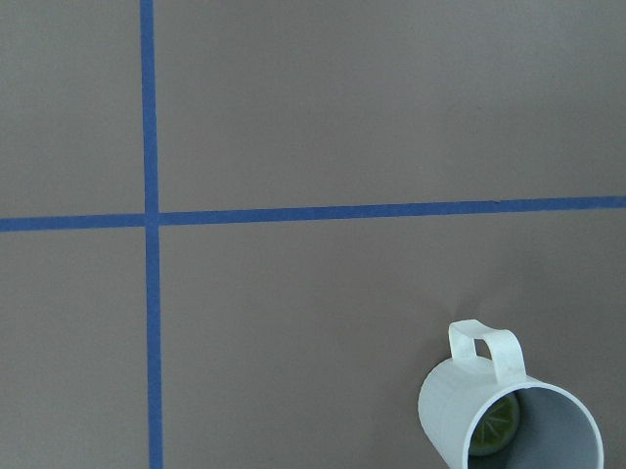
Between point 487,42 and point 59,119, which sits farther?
point 487,42

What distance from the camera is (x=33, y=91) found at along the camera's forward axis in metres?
0.341

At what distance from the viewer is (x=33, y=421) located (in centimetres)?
32.9

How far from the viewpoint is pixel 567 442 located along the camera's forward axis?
0.287 metres

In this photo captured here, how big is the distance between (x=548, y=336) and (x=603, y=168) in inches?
5.63

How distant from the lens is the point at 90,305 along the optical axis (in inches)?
13.23

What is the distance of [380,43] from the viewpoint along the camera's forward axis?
1.181 feet

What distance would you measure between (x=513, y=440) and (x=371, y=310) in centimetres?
13.9

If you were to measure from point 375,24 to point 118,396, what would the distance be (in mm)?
345

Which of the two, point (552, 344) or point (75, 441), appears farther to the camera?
point (552, 344)

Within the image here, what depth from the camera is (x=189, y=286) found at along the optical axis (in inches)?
13.45

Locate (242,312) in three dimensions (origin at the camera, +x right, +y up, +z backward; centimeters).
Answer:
(-5.4, -5.7, -34.3)

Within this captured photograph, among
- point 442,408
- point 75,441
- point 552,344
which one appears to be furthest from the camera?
point 552,344

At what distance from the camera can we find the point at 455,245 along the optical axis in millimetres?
356

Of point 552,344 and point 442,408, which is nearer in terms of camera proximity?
point 442,408

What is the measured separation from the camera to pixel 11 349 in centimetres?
33.1

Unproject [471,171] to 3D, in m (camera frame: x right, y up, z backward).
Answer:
(0.125, 0.052, -0.359)

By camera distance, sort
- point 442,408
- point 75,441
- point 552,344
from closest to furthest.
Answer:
point 442,408
point 75,441
point 552,344

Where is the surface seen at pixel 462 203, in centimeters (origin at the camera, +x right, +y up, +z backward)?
(11.7, 2.6, -35.7)

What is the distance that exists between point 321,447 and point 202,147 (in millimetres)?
245

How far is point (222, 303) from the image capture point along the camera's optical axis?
0.342 m

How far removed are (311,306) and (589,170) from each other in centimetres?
24.8

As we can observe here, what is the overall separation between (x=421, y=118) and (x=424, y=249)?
0.339ft
